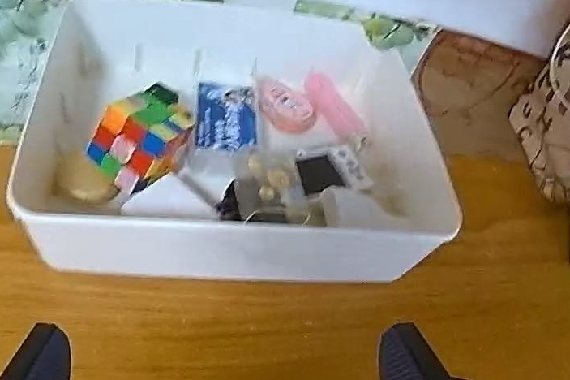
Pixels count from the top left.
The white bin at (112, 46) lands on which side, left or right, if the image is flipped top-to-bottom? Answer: Left
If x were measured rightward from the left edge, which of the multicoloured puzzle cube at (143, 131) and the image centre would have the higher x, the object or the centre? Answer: The centre
